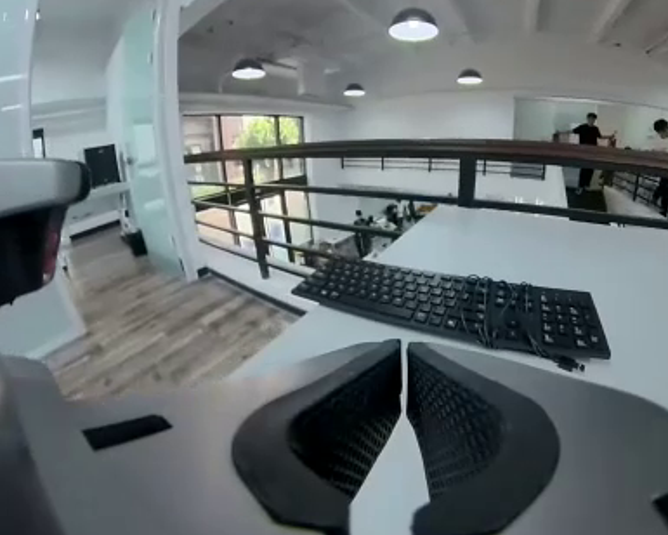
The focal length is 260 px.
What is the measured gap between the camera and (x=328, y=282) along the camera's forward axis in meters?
0.41

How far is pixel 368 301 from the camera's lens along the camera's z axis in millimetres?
356

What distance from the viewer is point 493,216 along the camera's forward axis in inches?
25.64

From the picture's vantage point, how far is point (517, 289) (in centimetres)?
30.6

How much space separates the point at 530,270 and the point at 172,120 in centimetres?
213.2

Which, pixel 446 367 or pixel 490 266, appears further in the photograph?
pixel 490 266

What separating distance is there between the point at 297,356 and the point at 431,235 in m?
0.41

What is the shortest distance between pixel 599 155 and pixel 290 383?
95.0cm

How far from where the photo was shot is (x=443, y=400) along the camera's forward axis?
8.4 centimetres

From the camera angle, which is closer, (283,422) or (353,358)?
(283,422)

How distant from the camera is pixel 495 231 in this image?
0.55 metres

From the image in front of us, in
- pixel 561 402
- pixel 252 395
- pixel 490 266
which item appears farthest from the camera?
pixel 490 266

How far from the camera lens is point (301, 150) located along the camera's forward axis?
46.11 inches

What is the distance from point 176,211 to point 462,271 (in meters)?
2.03

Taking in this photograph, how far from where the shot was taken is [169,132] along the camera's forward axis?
159.6 cm

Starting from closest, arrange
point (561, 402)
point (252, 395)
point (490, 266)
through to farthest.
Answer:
point (561, 402) < point (252, 395) < point (490, 266)

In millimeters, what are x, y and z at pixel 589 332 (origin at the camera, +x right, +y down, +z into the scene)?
(279, 92, 214)

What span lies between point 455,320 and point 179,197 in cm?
207.0

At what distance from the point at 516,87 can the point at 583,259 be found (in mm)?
5375

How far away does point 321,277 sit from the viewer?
425 millimetres

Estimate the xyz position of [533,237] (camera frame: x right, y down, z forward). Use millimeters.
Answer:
(456, -54, 492)

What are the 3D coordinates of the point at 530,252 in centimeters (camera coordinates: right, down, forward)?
(39.0, -1.5, 43.6)

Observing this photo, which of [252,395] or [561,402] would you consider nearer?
[561,402]
